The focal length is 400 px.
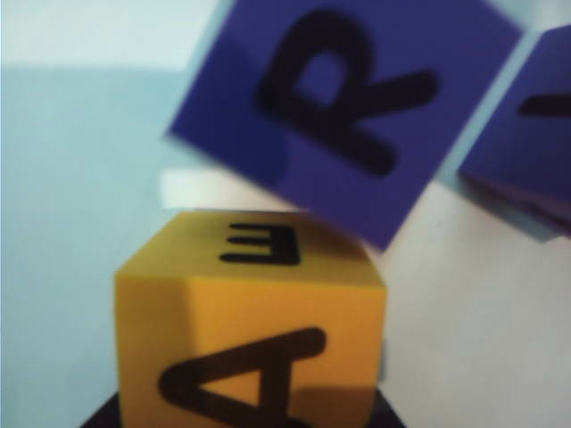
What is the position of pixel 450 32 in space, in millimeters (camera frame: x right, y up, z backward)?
(28, 32, -72)

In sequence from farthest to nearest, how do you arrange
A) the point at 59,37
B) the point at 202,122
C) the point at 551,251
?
the point at 551,251 → the point at 59,37 → the point at 202,122

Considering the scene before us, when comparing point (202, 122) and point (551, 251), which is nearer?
point (202, 122)

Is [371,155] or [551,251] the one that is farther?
[551,251]

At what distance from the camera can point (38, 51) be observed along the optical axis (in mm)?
108

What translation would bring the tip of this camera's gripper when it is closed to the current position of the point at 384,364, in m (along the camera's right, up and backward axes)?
(0.043, -0.017, -0.055)

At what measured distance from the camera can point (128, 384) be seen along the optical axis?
0.237ft

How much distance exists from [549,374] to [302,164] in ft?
0.511

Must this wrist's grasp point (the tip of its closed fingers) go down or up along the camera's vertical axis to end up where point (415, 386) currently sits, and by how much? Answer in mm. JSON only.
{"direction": "down", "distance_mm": 27}

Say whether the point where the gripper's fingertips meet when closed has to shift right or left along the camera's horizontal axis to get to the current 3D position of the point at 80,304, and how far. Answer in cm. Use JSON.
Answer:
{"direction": "left", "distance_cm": 5.7}

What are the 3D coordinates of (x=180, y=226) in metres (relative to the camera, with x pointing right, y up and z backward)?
(-0.029, -0.003, -0.104)

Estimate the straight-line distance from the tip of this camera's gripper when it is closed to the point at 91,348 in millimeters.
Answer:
66

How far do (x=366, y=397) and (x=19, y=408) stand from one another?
0.121 meters

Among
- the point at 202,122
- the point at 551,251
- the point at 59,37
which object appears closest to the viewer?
the point at 202,122

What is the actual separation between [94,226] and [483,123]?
4.97 inches

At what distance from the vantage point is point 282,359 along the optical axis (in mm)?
73

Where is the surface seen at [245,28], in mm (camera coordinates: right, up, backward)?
(-8, 30, -66)

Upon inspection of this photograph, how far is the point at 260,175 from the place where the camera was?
0.073 m

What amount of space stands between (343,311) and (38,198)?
97 mm

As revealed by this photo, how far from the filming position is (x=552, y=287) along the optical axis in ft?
0.504

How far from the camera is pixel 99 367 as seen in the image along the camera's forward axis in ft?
0.436

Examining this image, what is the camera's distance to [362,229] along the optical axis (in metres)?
0.078

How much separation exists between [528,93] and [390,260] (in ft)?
0.218

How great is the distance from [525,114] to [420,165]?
63 millimetres

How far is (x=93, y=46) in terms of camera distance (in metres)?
0.110

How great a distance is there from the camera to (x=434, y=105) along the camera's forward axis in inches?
2.93
